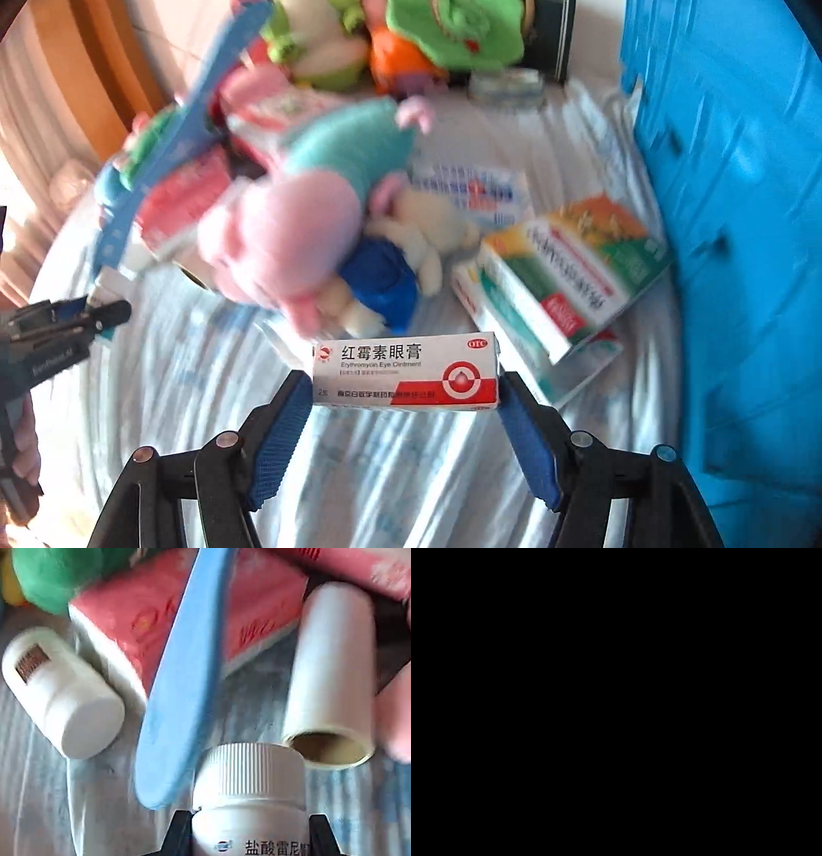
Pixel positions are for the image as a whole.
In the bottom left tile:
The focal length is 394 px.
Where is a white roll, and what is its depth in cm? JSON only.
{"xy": [332, 682], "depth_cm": 18.5}
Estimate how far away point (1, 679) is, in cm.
23.5
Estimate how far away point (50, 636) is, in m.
0.198
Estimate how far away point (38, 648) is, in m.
0.190
